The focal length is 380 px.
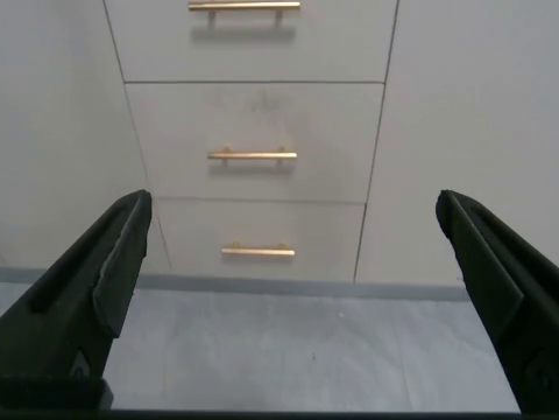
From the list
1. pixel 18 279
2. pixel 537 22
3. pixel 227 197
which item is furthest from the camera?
pixel 18 279

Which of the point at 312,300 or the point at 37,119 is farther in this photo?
the point at 312,300

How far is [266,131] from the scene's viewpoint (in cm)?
63.7

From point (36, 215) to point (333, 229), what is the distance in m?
0.644

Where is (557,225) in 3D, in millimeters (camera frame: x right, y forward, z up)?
(553, 763, -31)

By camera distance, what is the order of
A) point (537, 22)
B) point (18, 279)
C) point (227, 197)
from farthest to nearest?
point (18, 279) → point (227, 197) → point (537, 22)

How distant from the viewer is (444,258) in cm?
82.2

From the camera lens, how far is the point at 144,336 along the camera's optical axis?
0.894 metres

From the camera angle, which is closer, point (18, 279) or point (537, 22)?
point (537, 22)

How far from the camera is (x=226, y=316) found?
0.922 meters

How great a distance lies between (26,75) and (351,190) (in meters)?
0.585

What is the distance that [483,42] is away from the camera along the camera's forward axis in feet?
1.768

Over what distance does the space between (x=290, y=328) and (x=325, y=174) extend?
40.6cm

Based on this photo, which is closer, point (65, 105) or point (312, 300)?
point (65, 105)

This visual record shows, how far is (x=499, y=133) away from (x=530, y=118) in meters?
0.048

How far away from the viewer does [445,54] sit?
55.0cm

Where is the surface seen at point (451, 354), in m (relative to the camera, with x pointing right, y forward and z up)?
(0.380, 0.845, -0.320)

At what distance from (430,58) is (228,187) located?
15.63 inches

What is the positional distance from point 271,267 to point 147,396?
1.250 feet

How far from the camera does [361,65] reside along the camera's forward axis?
563mm

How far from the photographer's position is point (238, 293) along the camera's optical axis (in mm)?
971

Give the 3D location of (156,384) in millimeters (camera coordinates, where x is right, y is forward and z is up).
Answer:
(-269, 813, -381)

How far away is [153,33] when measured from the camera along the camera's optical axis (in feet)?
1.776
